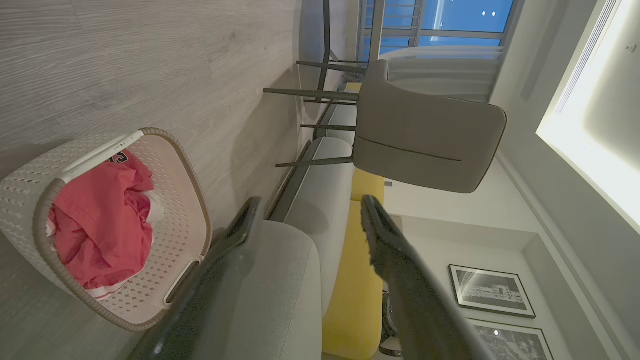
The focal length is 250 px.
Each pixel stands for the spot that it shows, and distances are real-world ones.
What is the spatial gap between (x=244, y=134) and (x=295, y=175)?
0.561m

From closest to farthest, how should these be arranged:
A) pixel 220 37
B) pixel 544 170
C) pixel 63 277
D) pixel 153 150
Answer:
1. pixel 63 277
2. pixel 153 150
3. pixel 220 37
4. pixel 544 170

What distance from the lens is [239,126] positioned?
34.51 inches

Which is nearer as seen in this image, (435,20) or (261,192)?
(261,192)

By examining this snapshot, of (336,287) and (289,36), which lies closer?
(289,36)

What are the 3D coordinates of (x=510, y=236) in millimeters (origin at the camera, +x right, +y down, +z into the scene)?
(1944, 669, 2396)

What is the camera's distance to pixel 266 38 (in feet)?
3.292

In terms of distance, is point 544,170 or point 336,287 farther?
point 544,170

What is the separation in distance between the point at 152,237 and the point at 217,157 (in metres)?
0.334

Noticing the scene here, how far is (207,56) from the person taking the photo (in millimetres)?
671

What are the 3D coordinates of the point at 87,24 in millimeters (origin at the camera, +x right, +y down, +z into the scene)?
(-375, -237, 377)

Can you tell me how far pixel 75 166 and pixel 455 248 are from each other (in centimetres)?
291.2

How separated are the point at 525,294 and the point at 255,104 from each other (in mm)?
2740

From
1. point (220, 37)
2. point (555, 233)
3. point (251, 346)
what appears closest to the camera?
point (251, 346)

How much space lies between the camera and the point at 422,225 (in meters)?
2.546

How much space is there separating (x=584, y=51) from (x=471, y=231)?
79.78 inches

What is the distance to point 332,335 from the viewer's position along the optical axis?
1.356m

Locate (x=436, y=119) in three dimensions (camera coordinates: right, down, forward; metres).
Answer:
(0.447, -0.192, 0.916)

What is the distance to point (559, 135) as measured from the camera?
2.486 m

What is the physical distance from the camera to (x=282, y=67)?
3.927 feet

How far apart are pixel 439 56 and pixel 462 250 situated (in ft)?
8.434

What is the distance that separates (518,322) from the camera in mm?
1898

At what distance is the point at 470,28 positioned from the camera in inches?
125.71
